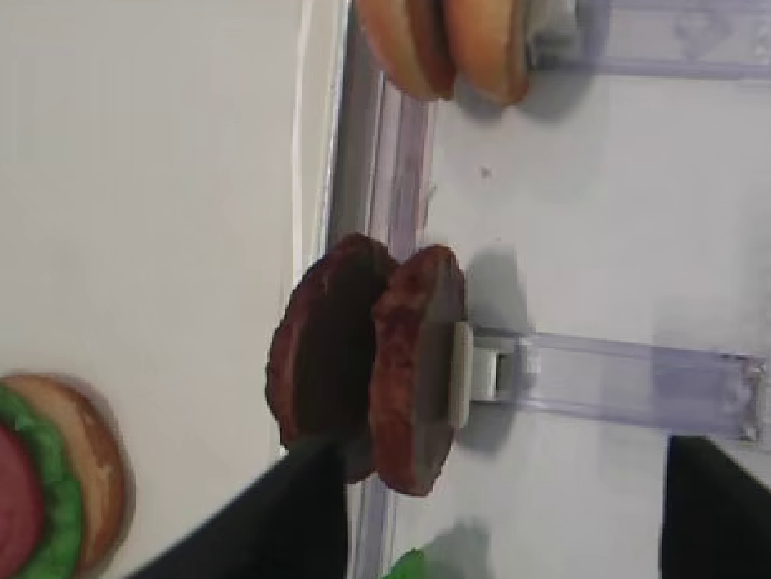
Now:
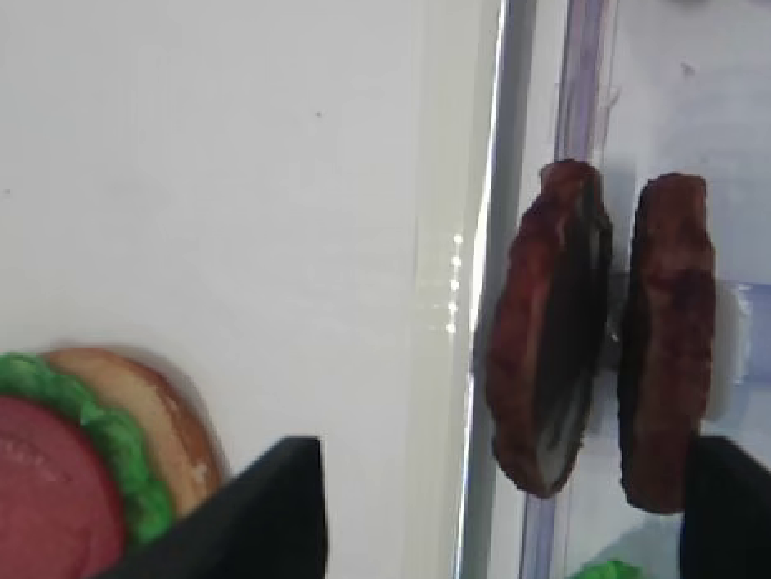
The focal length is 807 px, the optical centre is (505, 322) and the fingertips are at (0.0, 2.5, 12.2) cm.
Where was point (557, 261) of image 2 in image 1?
[318, 301]
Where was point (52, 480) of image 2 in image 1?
out of view
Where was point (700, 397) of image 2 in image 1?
[405, 398]
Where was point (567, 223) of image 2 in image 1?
[333, 275]
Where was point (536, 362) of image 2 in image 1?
[293, 370]
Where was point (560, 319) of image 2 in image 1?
[329, 345]
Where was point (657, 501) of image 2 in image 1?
[397, 479]
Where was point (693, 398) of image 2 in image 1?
[400, 398]
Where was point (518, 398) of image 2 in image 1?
[282, 397]
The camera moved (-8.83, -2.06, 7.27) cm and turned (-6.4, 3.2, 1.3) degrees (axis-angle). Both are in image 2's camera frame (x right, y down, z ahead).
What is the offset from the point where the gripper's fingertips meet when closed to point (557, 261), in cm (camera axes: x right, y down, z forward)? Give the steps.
Same point in image 1: (318, 301)
Lens distortion: small
Without the rotation = (318, 301) rotated by (6.4, -3.2, -1.3) degrees = (266, 214)
Parallax in x = 266 - 557 = -291 px
Pixels from centre = 266 - 505 = -239 px
Depth = (focal length * move right - pixels from centre * move ahead) / parallax = (807 * (-8.83) - (-239) * 7.27) / (-291) = (-7125.81 - (-1737.53)) / (-291) = -5388.28 / (-291) = 18.5 cm
Right of the camera = (x - centre x) * depth / focal length = (557 - 505) * 18.5 / 807 = 1.2 cm
Down from the camera = (y - centre y) * depth / focal length = (261 - 322) * 18.5 / 807 = -1.4 cm
From the fingertips = (right, down, depth) - fingertips = (1.2, -1.4, 18.5) - (0.0, 2.5, 12.2) = (1.2, -3.9, 6.3) cm
Would closing now pinch that exact spot? no
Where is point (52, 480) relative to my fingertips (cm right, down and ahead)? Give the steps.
Same point in image 1: out of view, so can't triangulate
Depth by eye ≈ 26.1 cm
Right of the camera ≈ -14.5 cm
Down from the camera ≈ 5.0 cm
From the fingertips = (right, down, depth) - fingertips = (-14.5, 5.0, 26.1) - (0.0, 2.5, 12.2) = (-14.5, 2.5, 13.9) cm
Would closing now pinch that exact spot? no
